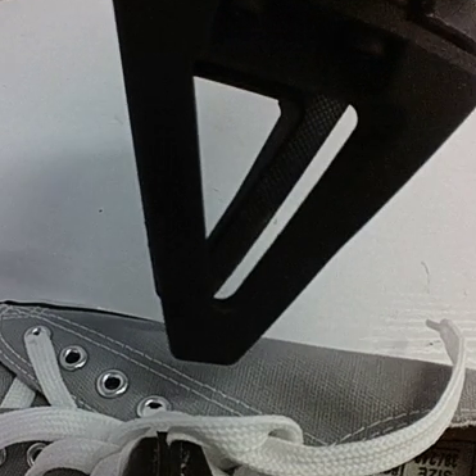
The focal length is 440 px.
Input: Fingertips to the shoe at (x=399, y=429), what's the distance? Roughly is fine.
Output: 0.05 m.
